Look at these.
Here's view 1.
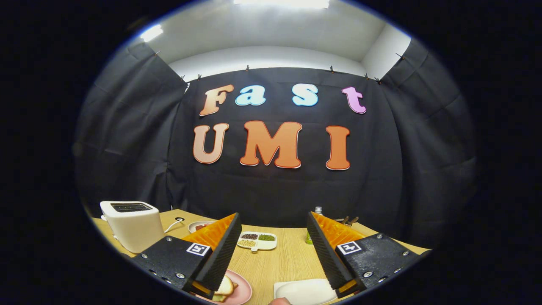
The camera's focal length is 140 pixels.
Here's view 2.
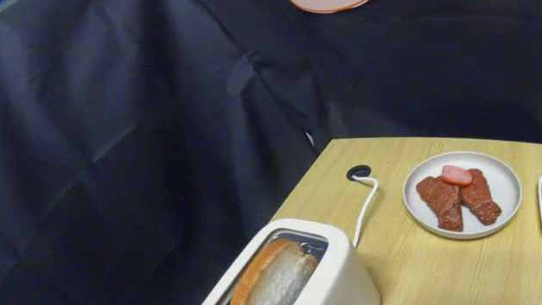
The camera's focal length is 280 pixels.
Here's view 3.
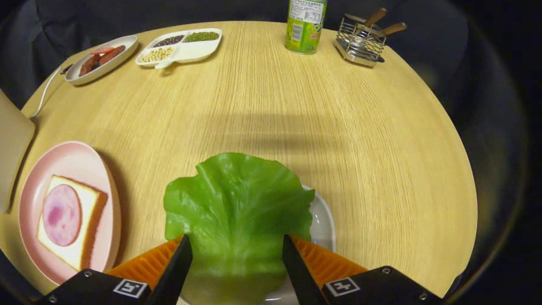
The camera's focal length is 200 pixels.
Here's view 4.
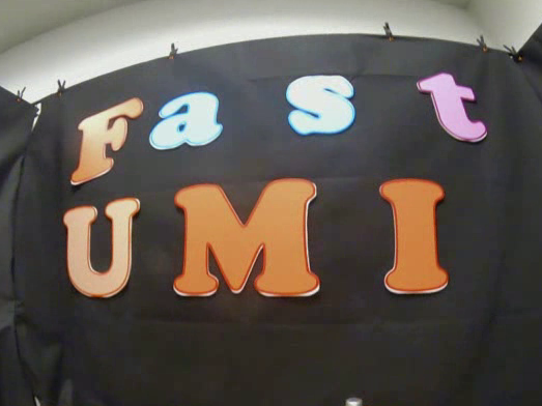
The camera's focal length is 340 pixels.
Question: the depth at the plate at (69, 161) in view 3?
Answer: Maybe 15cm.

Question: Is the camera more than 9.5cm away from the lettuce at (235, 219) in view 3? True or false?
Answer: true

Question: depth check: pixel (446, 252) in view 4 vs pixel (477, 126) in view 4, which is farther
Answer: Pixel (477, 126) in view 4, I'd say.

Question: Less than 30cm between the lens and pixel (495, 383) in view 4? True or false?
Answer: false

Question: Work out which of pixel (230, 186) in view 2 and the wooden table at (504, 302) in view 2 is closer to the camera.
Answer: The wooden table at (504, 302) in view 2.

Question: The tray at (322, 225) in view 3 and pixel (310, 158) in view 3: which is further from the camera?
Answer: Pixel (310, 158) in view 3 lies farther out.

